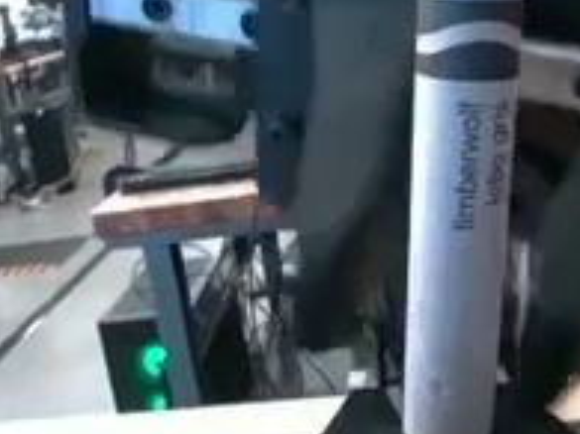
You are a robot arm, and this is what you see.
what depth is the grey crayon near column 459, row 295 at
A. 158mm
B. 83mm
B.
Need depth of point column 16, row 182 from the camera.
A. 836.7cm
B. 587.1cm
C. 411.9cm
B.
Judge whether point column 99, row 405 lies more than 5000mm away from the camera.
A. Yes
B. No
B.
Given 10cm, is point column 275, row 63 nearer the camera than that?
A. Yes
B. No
B.
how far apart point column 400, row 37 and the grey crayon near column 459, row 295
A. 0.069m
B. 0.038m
A.
